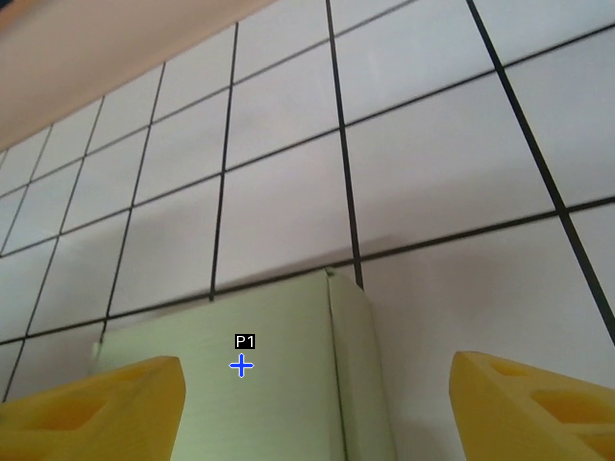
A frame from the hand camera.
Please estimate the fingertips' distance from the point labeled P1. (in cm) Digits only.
7.8
